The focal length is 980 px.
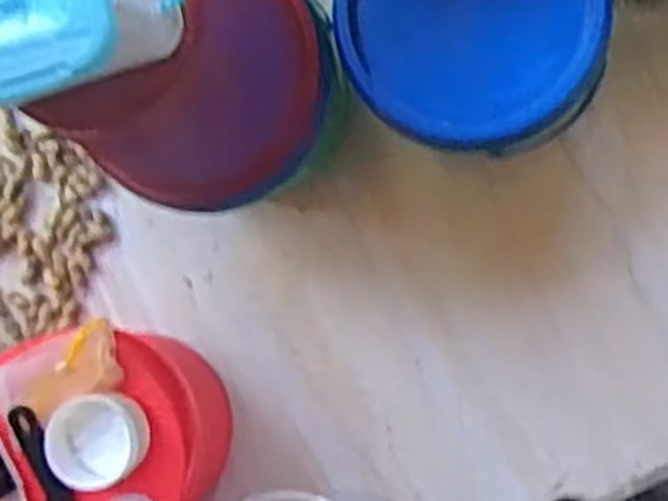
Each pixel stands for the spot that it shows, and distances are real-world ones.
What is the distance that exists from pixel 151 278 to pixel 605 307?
0.549 m

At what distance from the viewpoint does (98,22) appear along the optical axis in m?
0.636

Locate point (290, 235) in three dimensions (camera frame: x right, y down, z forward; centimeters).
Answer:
(-5.1, -1.9, 118.9)

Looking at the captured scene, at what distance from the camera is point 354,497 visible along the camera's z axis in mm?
1176

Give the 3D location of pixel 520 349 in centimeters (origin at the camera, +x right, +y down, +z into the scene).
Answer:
(21.7, 11.5, 113.5)

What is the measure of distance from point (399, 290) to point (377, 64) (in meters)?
0.312

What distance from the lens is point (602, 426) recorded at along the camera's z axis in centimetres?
111.8

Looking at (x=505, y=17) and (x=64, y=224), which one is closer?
(x=505, y=17)

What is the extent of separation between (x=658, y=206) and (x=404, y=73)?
0.363 metres

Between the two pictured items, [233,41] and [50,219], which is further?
[50,219]

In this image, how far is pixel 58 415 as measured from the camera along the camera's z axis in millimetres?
999

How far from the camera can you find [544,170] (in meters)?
1.124

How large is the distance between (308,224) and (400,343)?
0.180 m

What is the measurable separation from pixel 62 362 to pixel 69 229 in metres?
0.291

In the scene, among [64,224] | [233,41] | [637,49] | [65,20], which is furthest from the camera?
[64,224]

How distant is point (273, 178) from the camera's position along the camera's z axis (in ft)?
3.264

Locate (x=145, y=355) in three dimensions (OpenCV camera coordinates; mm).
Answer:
(-194, 108, 1035)

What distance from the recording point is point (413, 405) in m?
1.167

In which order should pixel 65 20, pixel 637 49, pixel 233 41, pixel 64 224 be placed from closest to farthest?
1. pixel 65 20
2. pixel 233 41
3. pixel 637 49
4. pixel 64 224

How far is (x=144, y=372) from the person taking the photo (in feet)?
3.321

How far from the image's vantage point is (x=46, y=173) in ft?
4.038

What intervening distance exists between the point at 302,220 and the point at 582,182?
0.334 metres
